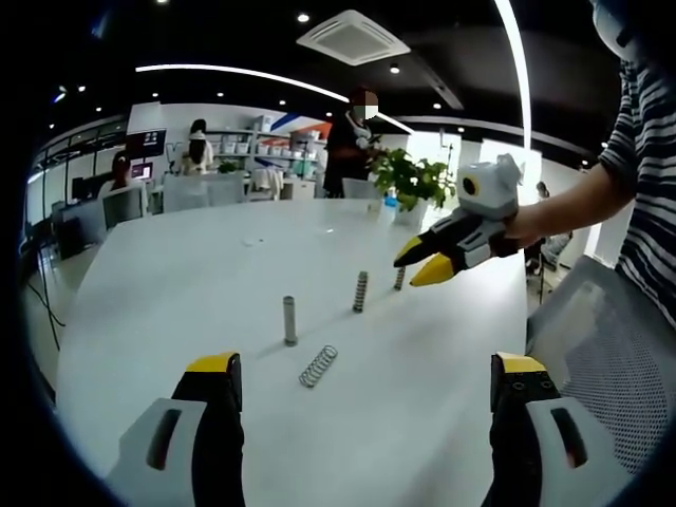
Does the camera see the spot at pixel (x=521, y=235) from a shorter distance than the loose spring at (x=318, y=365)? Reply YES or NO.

NO

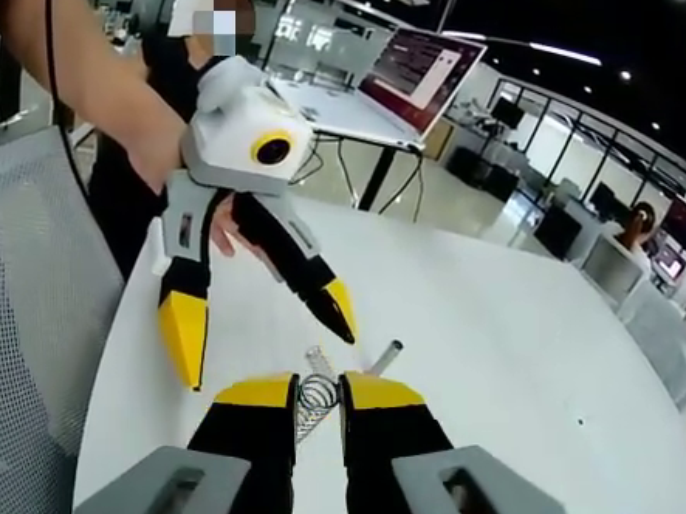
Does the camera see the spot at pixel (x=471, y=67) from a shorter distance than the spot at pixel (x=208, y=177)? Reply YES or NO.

NO

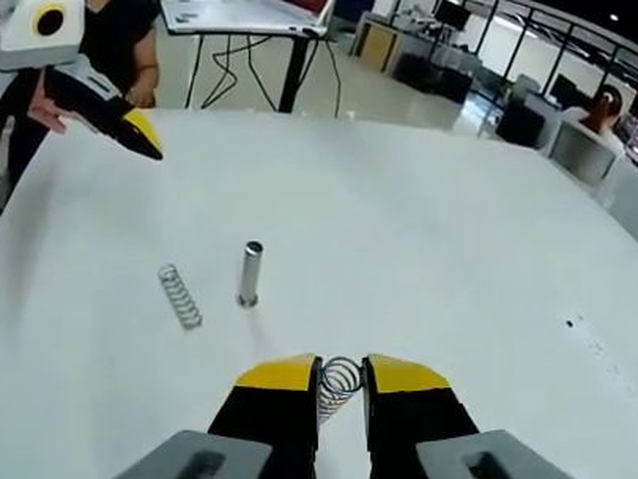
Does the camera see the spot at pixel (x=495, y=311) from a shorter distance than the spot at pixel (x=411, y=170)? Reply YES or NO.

YES

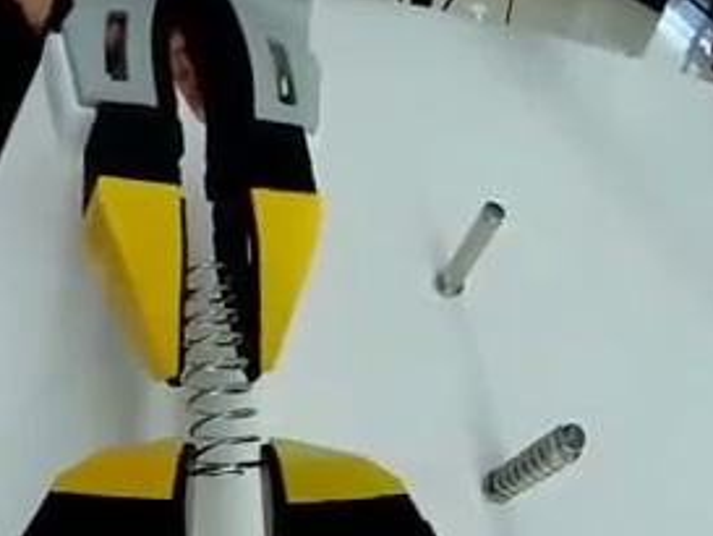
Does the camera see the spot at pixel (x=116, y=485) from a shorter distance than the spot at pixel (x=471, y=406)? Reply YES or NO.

YES

